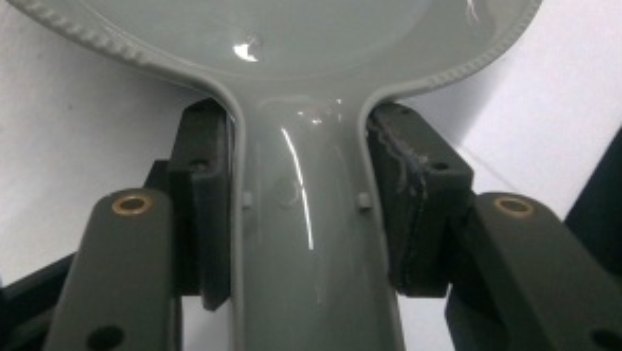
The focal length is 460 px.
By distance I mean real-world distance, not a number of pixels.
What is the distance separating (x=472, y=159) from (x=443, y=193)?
0.258 ft

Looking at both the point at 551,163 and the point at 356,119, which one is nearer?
the point at 356,119

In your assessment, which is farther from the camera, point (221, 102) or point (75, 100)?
point (75, 100)

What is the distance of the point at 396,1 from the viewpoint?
0.146 m

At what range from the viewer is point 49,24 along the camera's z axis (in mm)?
87

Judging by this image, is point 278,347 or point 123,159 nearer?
point 278,347

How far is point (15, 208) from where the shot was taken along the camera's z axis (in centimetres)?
11.8

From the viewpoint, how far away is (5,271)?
0.370ft

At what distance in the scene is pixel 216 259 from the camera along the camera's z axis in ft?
0.270

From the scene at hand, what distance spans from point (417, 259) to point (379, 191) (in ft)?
0.055

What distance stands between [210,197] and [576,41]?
0.159m

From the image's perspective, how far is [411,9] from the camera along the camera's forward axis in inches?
5.75

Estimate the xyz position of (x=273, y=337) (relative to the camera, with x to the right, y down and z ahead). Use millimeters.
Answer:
(-7, 29, 81)

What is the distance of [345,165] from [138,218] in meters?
0.045

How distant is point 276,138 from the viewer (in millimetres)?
100

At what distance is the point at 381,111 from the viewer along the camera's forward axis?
104 millimetres

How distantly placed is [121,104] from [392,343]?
10.1 centimetres

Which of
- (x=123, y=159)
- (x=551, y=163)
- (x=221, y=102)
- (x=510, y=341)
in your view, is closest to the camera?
(x=510, y=341)

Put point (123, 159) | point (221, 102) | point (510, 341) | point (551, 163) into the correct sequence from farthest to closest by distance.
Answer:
point (551, 163) > point (123, 159) > point (221, 102) > point (510, 341)

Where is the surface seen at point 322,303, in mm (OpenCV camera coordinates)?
(2, 23, 84)

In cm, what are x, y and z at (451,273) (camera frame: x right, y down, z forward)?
(2.5, 1.8, 8.4)

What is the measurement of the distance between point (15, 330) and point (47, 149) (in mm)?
79

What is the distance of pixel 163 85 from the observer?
0.138m
